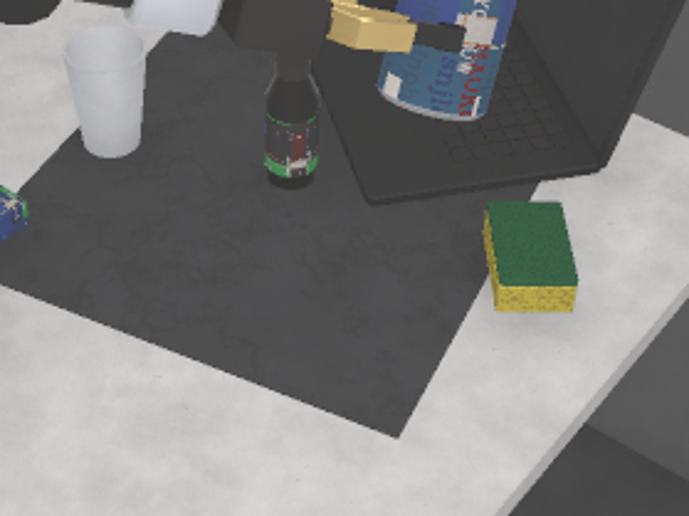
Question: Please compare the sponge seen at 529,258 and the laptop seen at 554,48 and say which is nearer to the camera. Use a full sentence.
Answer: Between the laptop seen at 554,48 and the sponge seen at 529,258, the nearer to the camera turns out to be the sponge.

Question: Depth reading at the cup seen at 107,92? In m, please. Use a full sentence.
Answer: The camera sees the cup seen at 107,92 at a depth of 1.33 meters.

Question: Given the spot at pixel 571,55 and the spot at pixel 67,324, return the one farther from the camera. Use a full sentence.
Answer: As for the spot at pixel 571,55 and the spot at pixel 67,324, the farther away is the spot at pixel 571,55.

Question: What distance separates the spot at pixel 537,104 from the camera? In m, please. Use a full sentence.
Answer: From where the picture was taken, the spot at pixel 537,104 is about 1.45 meters away.

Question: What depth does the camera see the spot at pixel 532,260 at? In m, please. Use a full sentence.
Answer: The camera depth at the spot at pixel 532,260 is 1.27 meters.

